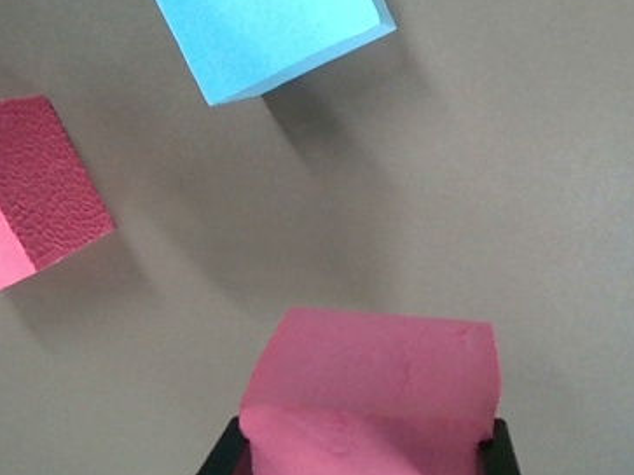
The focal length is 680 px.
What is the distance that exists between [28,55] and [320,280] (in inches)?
5.75

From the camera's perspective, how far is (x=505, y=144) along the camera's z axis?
0.845ft

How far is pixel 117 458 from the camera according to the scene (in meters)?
0.327

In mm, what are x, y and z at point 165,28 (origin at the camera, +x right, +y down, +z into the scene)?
(-58, -81, 270)

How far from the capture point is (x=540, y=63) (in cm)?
24.7

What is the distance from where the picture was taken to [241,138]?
27.6 centimetres

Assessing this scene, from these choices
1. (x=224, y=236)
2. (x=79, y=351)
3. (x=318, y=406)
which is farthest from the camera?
(x=79, y=351)

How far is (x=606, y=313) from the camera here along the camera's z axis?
268 millimetres

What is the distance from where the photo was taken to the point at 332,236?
0.920 feet

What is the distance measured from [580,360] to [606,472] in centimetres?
5.6

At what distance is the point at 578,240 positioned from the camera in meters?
0.262

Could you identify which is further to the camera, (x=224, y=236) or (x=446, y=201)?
(x=224, y=236)

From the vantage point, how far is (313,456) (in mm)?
143

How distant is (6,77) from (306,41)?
0.483ft

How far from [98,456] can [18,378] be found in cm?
5.1

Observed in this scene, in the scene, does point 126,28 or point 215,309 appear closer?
point 126,28

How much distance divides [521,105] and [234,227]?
0.126 metres

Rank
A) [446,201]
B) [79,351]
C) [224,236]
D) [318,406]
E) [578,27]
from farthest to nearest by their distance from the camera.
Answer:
[79,351]
[224,236]
[446,201]
[578,27]
[318,406]

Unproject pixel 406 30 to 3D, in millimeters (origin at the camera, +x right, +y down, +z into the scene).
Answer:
(34, -79, 253)

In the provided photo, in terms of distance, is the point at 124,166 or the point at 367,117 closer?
the point at 367,117

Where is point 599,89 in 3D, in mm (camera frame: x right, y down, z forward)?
(108, -57, 246)

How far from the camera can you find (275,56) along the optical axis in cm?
20.5
